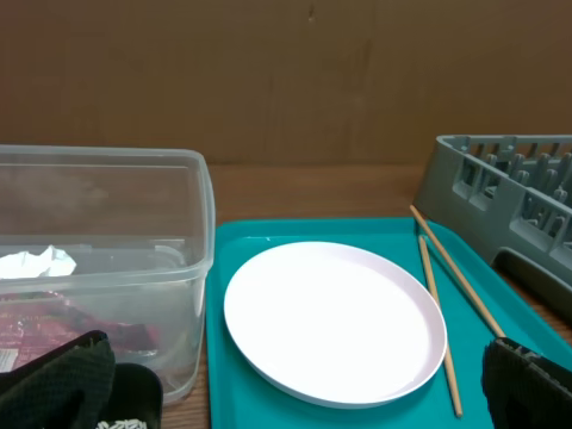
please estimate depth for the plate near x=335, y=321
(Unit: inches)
13.2
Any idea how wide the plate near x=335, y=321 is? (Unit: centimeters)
18.1
